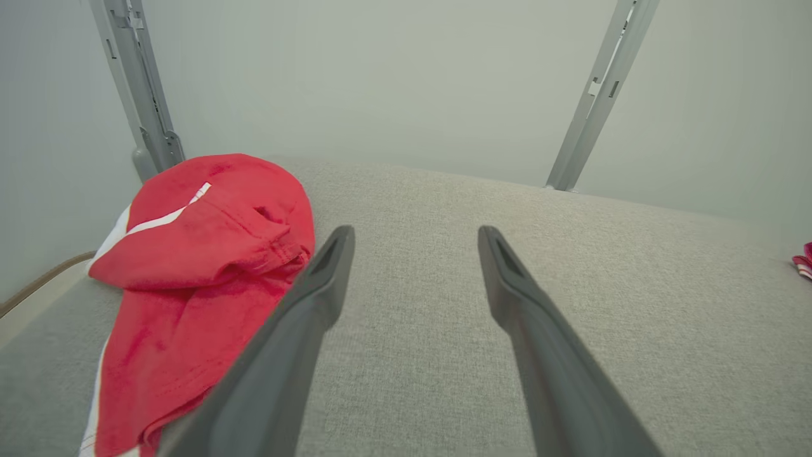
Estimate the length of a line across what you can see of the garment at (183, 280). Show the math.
Real size ≈ 23.8 cm
Edge pixels: (93, 399), (272, 164)
Size in the image = √((272 − 93)² + (399 − 164)²) = 295 px
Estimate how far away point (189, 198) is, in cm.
30.0
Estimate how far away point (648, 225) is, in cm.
40.5
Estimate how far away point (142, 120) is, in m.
0.68
